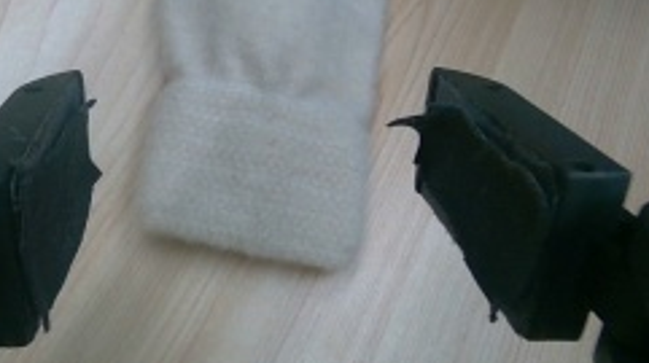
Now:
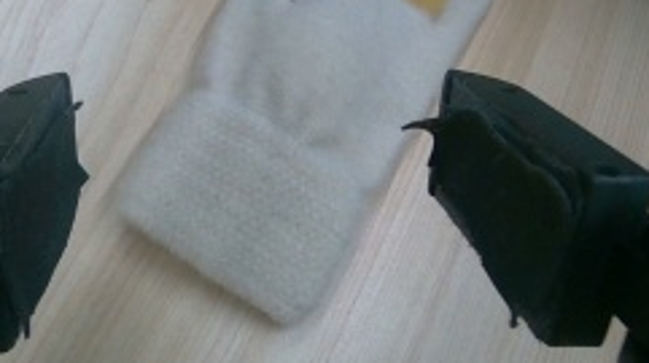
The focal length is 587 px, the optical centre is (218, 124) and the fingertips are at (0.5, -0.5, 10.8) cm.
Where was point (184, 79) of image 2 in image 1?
[153, 57]
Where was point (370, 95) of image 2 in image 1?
[333, 28]
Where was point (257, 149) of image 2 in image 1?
[254, 118]
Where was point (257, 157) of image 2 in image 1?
[257, 125]
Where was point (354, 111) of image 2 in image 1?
[325, 48]
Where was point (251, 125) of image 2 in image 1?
[239, 96]
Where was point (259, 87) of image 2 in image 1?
[233, 57]
